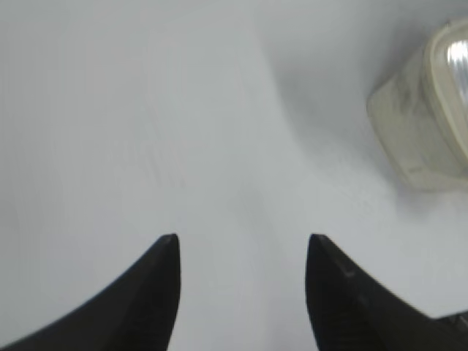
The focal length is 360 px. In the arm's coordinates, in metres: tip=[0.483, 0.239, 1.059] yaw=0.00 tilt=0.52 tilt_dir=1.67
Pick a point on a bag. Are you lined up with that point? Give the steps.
Bag: pixel (420, 125)
Where the gripper would land: (252, 234)
Error right in the picture ≈ 0.144 m
Error up in the picture ≈ 0.097 m
Picture right, in the arm's axes = (cos(yaw), sin(yaw)) = (cos(0.00), sin(0.00)) = (1.000, 0.000)
Picture up, in the arm's axes = (-sin(yaw), cos(yaw)) = (0.000, 1.000)
Move = error right × picture right + error up × picture up = 0.144 × (1.000, 0.000) + 0.097 × (0.000, 1.000) = (0.144, 0.097) m
Goal = tip + move = (0.483, 0.239) + (0.144, 0.097) = (0.627, 0.336) m
Length of the move = √(0.144² + 0.097²) = 0.174 m
Lined up (within 0.02 m)? 0.174 ≥ 0.02, so no
